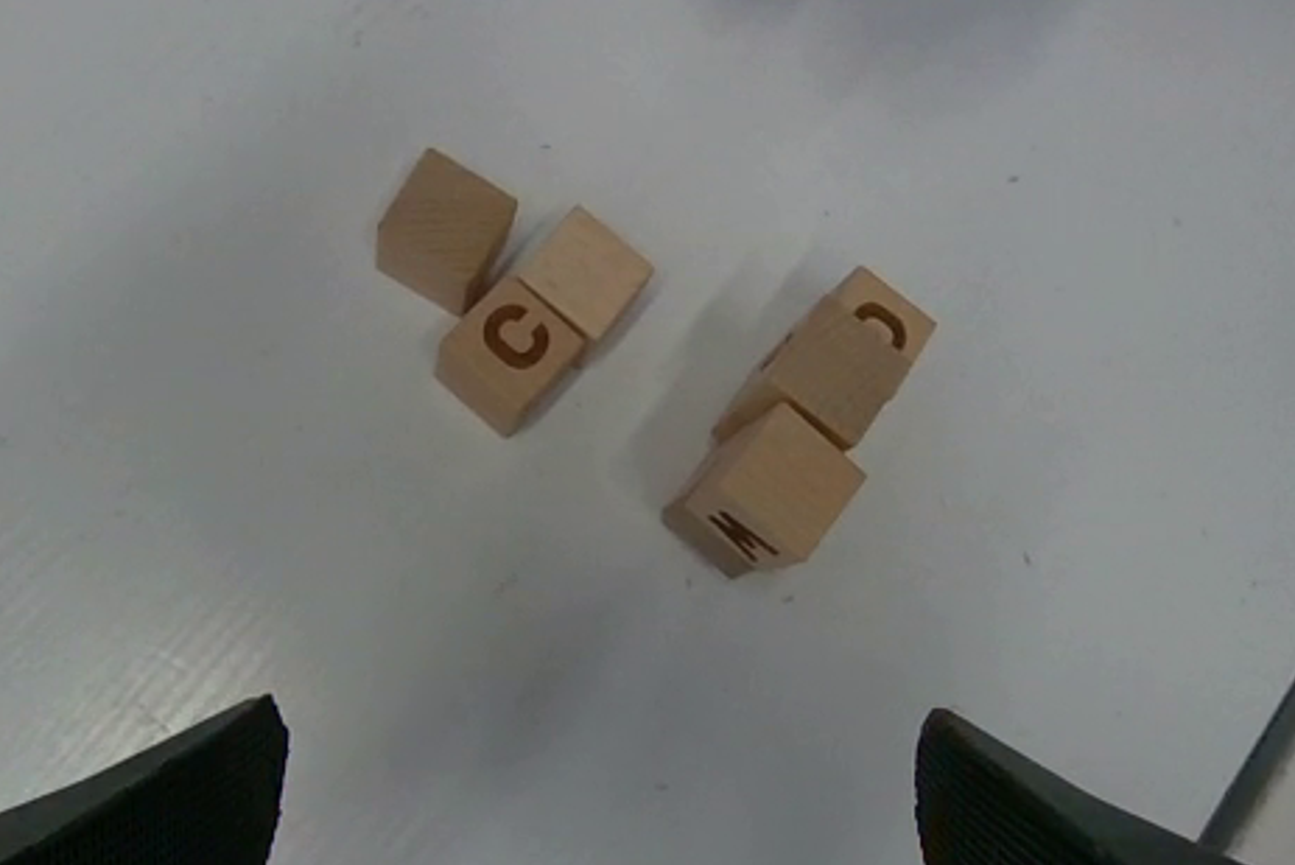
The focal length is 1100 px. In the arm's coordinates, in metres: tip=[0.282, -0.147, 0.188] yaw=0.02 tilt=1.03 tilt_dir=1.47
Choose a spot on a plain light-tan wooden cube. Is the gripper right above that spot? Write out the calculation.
Plain light-tan wooden cube: pixel (588, 270)
Where the gripper would land: (491, 738)
Gap right in the image ≈ 0.021 m
Gap up in the image ≈ 0.134 m
Image right, in the arm's axes = (cos(yaw), sin(yaw)) = (cos(0.02), sin(0.02)) = (1.000, 0.020)
Image up, in the arm's axes = (-sin(yaw), cos(yaw)) = (-0.020, 1.000)
Move = gap right * image right + gap up * image up = 0.021 * (1.000, 0.020) + 0.134 * (-0.020, 1.000) = (0.018, 0.134) m
Goal = tip + move = (0.282, -0.147) + (0.018, 0.134) = (0.300, -0.013) m
Length of the move = sqrt(0.018^2 + 0.134^2) = 0.135 m
Lined up (within 0.02 m)? 0.135 >= 0.02, so no
